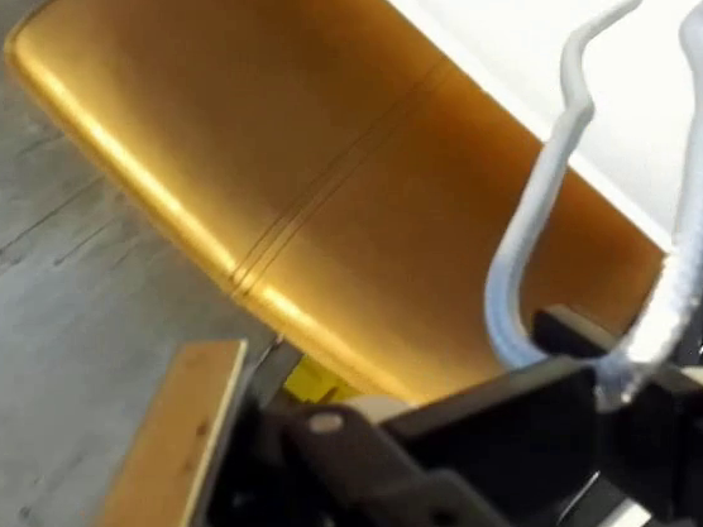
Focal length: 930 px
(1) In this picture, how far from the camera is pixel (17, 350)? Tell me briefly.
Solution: 0.496 m from the camera.
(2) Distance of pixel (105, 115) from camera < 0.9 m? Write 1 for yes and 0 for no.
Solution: 1
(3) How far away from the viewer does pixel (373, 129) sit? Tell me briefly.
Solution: Maybe 0.553 m.
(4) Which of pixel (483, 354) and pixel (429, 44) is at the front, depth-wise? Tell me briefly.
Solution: pixel (483, 354)
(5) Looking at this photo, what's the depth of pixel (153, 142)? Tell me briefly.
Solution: It's roughly 0.483 m from the lens.
